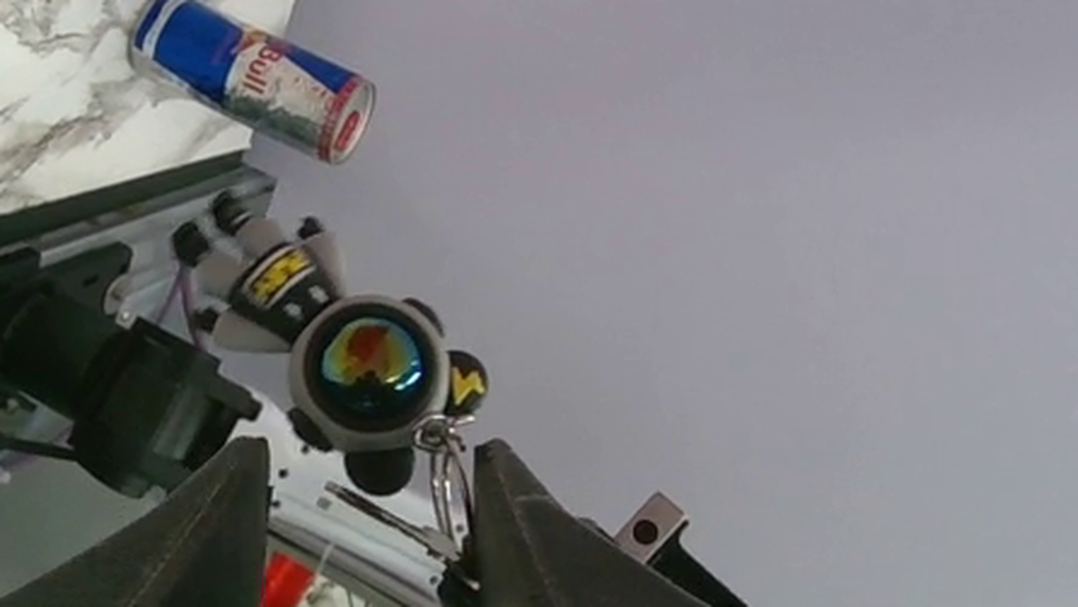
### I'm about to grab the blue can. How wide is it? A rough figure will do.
5 cm.

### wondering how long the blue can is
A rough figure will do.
14 cm.

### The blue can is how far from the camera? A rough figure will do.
51 cm.

